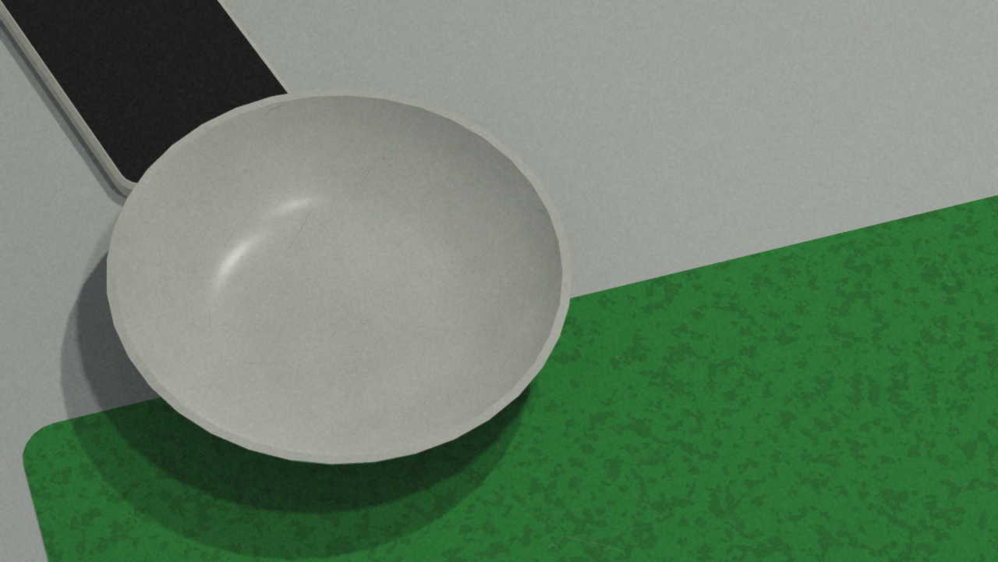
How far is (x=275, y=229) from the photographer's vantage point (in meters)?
0.87

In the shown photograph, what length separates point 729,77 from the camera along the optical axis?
92.3cm

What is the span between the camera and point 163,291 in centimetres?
83.8

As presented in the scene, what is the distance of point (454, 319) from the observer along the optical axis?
0.85m

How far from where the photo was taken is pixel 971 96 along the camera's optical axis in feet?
3.03

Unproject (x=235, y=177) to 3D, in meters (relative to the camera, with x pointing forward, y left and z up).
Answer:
(0.864, 0.088, 0.035)

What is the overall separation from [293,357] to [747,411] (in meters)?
0.15

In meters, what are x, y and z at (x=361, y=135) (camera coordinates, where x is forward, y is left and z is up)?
(0.872, 0.046, 0.049)

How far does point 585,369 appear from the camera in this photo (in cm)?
84.6

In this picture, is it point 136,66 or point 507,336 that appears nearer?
point 507,336

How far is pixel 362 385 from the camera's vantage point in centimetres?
83.3

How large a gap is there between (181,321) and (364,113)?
96 millimetres

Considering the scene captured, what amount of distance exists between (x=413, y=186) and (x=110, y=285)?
0.11 metres

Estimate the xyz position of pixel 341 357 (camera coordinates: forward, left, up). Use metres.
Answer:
(0.839, 0.051, -0.025)

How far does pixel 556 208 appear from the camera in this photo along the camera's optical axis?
33.22 inches

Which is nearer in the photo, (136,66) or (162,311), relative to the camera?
(162,311)

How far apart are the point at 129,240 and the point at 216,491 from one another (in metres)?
0.09

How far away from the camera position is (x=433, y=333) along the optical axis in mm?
846

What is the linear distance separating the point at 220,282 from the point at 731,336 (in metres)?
0.17

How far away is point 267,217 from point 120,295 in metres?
0.07
